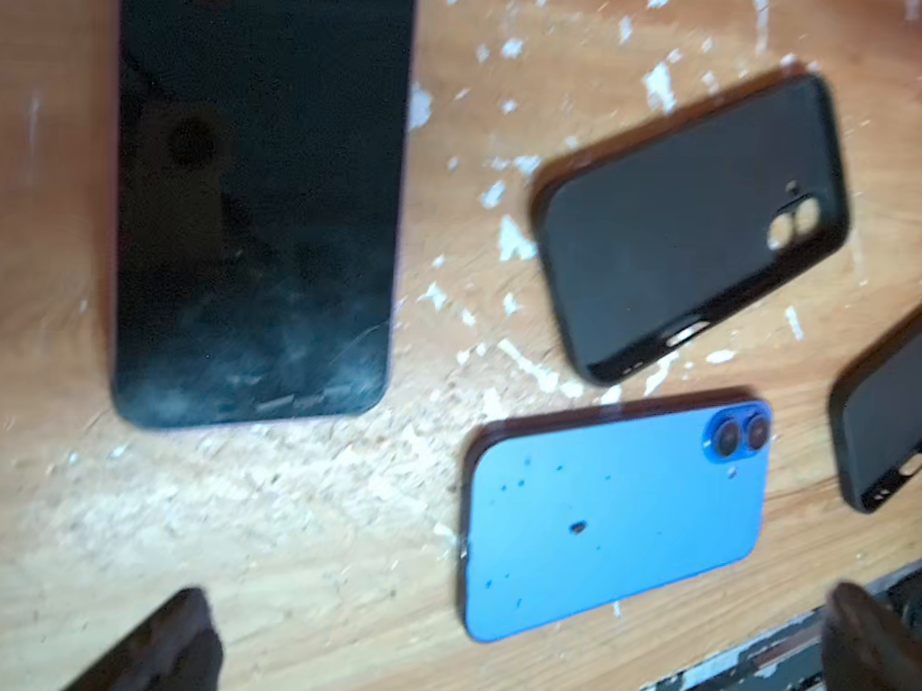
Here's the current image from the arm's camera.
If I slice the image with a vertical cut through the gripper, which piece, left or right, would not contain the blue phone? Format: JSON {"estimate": "left"}
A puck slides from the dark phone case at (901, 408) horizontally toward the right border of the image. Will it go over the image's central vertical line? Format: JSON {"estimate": "no"}
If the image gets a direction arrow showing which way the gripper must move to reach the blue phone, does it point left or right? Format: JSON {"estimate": "right"}
